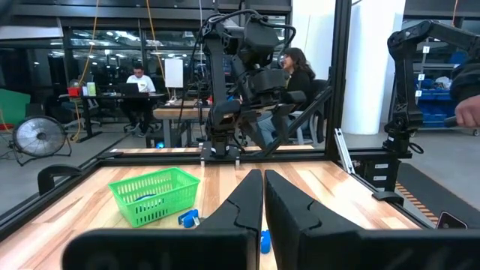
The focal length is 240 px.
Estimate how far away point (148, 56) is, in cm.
465.7
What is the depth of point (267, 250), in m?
0.375
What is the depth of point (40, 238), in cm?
40.6
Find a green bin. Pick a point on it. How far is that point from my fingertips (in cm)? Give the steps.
Where the fingertips would meet: pixel (264, 179), depth ≈ 11.0 cm
Green bin: pixel (151, 203), depth ≈ 44.2 cm
Forward = object depth − fingertip depth = 44.2 − 11.0 = 33.2 cm
Right of the fingertips ≈ -17.5 cm
Down from the fingertips ≈ 10.2 cm
Straight-line distance = √(forward² + right² + down²) = √(33.2² + (-17.5)² + 10.2²) = 38.9 cm
